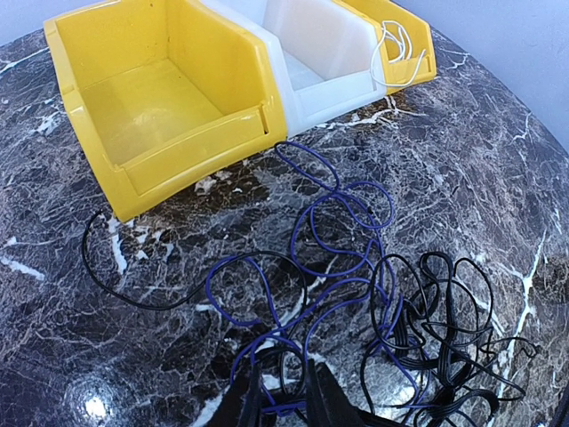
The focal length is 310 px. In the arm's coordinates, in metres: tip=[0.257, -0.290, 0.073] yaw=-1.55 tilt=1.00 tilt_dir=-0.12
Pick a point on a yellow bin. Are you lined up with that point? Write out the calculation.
Yellow bin: pixel (169, 86)
Spot straight below the gripper: (258, 380)
Offset right in the image ≈ -0.085 m
Offset up in the image ≈ 0.222 m
Image right, in the arm's axes = (cos(yaw), sin(yaw)) = (cos(-1.55), sin(-1.55)) = (0.021, -1.000)
Image up, in the arm's axes = (-sin(yaw), cos(yaw)) = (1.000, 0.021)
Move = offset right × image right + offset up × image up = -0.085 × (0.021, -1.000) + 0.222 × (1.000, 0.021) = (0.220, 0.090) m
Target = tip + move = (0.257, -0.290) + (0.220, 0.090) = (0.477, -0.200) m
Length of the move = √(0.220² + 0.090²) = 0.238 m
Lined up (within 0.02 m)? 0.238 ≥ 0.02, so no
